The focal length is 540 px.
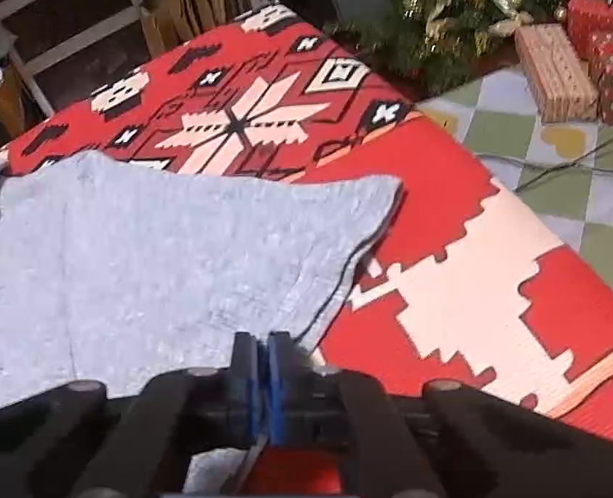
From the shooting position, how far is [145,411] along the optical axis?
82mm

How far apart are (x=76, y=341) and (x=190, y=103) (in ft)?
0.59

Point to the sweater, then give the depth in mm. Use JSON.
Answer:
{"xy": [133, 262], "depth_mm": 234}

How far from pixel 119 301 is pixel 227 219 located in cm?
5.9

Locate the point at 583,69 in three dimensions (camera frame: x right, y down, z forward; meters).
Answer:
(0.554, -0.341, 0.930)

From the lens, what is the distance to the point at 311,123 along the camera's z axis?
0.890ft

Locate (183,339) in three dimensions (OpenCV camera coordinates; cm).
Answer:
(-4.4, 3.3, 19.1)

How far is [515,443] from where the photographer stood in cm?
7.2

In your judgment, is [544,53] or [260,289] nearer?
[260,289]

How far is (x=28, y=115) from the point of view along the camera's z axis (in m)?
1.48

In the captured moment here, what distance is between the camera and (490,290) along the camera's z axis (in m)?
0.17

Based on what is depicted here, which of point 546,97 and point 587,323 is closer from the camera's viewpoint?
point 587,323

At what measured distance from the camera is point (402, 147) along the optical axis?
0.23 metres

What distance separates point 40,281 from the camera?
248 millimetres

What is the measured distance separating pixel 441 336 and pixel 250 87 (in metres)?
0.21

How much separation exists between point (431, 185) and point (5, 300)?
0.698 ft

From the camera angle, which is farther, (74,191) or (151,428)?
(74,191)

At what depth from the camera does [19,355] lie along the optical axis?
0.710ft
